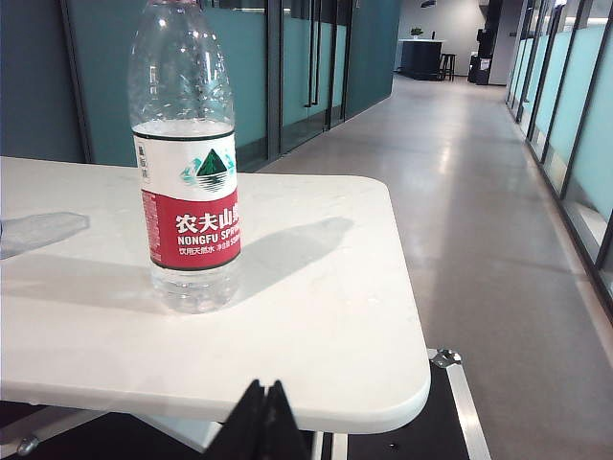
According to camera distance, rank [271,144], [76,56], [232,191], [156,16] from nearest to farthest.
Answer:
[156,16], [232,191], [76,56], [271,144]

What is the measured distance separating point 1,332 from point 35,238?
0.158 metres

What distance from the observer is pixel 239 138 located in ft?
11.567

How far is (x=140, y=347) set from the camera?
28.0cm

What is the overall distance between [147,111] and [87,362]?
0.155m

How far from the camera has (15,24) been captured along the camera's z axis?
1.642 meters

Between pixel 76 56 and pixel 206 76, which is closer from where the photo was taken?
pixel 206 76

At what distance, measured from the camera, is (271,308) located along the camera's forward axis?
327mm

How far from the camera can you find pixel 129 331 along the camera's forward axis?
0.296 m

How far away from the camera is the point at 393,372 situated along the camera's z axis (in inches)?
10.49

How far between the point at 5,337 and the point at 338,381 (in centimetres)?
21.7

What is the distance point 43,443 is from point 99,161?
78.33 inches

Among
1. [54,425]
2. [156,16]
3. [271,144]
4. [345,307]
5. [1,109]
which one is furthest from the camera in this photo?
[271,144]

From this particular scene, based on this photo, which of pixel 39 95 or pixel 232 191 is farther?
pixel 39 95

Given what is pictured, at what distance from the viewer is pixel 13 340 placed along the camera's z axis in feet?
0.923

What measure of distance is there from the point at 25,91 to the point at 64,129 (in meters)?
0.237

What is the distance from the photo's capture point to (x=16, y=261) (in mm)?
378

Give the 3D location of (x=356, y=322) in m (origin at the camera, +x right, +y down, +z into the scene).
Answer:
(0.032, 0.068, 0.314)

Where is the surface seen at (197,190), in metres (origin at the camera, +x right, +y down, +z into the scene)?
(-0.072, -0.024, 0.275)

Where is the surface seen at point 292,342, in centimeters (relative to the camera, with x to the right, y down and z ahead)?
(-1.3, 7.6, 29.0)

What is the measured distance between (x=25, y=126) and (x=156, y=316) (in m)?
1.834

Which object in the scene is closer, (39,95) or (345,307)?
(345,307)

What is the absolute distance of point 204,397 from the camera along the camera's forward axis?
0.243 meters
